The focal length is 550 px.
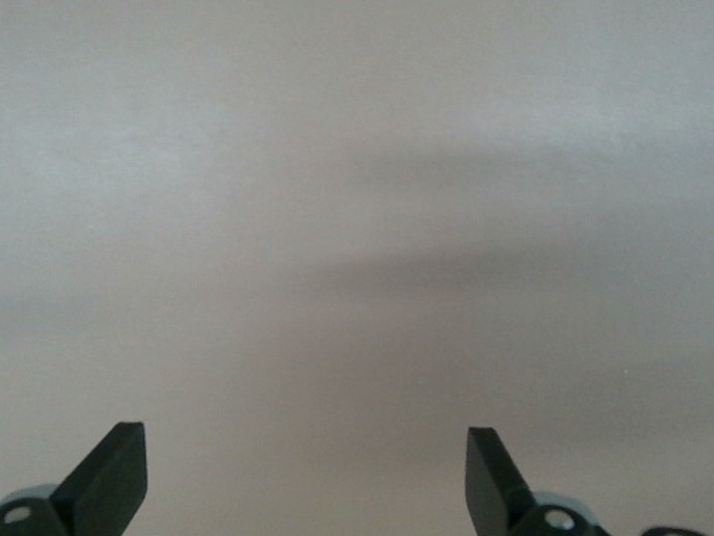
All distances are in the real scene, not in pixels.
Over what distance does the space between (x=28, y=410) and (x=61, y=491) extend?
1.401 ft

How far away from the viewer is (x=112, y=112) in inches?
16.99

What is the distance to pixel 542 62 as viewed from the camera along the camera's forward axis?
46.3 centimetres

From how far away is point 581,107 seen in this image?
18.65 inches

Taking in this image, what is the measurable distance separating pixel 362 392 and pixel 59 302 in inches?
10.86

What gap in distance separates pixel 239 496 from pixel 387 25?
1.438 ft

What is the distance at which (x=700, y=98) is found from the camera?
48.4 cm

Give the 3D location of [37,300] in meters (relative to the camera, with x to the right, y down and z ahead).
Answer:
(-0.272, 0.028, 0.453)

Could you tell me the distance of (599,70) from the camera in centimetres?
46.9

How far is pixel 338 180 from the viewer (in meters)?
0.462

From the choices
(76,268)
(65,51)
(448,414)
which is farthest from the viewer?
(448,414)

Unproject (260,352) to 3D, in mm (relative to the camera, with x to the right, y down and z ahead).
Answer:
(-86, 75, 483)

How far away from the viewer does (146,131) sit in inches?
17.21

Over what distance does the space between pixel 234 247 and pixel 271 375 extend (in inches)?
4.70

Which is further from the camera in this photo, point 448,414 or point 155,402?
point 448,414

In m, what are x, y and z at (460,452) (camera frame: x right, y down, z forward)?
(0.098, 0.175, 0.523)

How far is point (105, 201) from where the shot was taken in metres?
0.444

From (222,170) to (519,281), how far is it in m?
0.280

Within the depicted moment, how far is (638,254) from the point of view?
50.5 centimetres

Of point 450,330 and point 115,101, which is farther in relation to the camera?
point 450,330

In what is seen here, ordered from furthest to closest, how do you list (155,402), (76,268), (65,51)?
(155,402) > (76,268) > (65,51)

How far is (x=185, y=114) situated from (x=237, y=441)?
29.2cm

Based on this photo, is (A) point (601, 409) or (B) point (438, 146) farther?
(A) point (601, 409)
